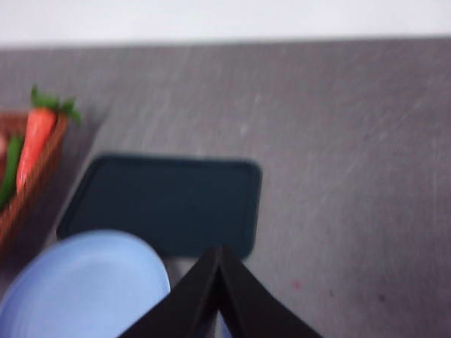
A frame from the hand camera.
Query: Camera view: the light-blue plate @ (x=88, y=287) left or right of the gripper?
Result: Left
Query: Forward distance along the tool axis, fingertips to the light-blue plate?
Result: 9.3 inches
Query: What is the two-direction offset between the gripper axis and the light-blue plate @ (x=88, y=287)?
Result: Left: 6.2 inches / down: 8.2 inches
